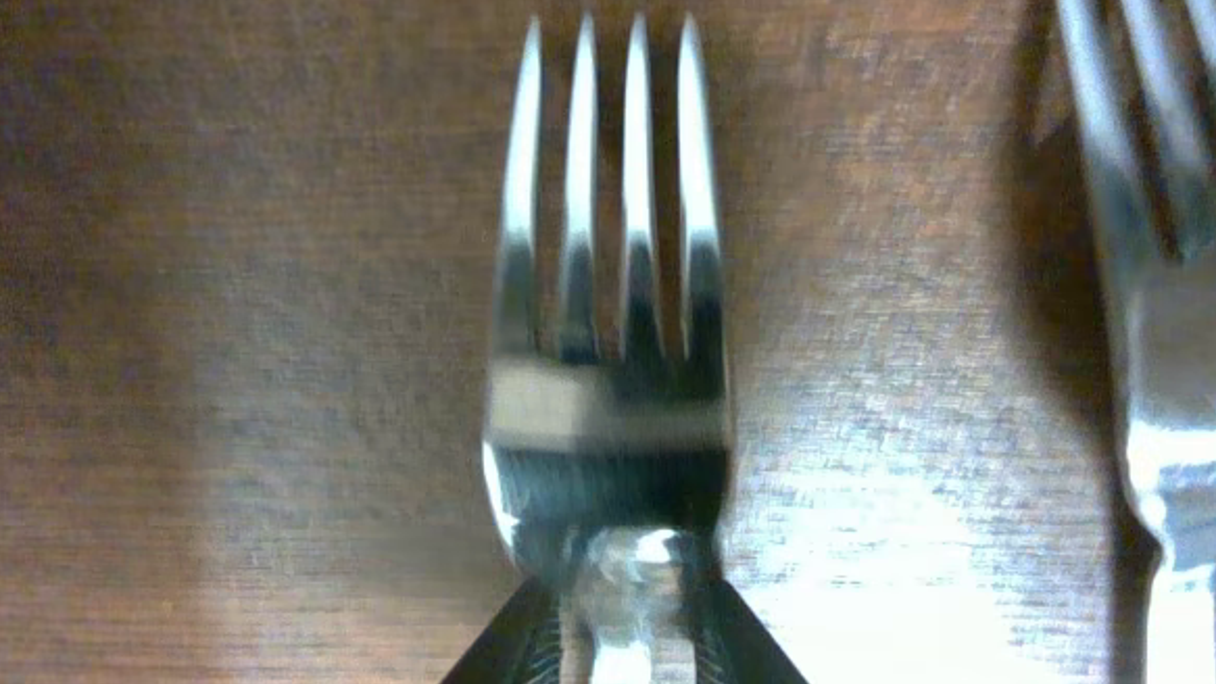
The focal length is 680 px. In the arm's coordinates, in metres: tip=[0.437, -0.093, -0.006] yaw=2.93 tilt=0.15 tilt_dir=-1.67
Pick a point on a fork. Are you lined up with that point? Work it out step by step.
Fork: at (1198, 303)
Where the gripper would land: (618, 612)
Gap right in the image ≈ 0.056 m
Gap up in the image ≈ 0.048 m
Image right, in the arm's axes = (cos(yaw), sin(yaw)) = (cos(2.93), sin(2.93)) = (-0.978, 0.210)
Image up, in the arm's axes = (-sin(yaw), cos(yaw)) = (-0.210, -0.978)
Move = gap right · image right + gap up · image up = 0.056 · (-0.978, 0.210) + 0.048 · (-0.210, -0.978) = (-0.065, -0.035) m
New position = tip + move = (0.437, -0.093) + (-0.065, -0.035) = (0.372, -0.128) m
Length of the move = √((-0.065)² + (-0.035)²) = 0.074 m
Lined up (within 0.02 m)? 0.074 ≥ 0.02, so no
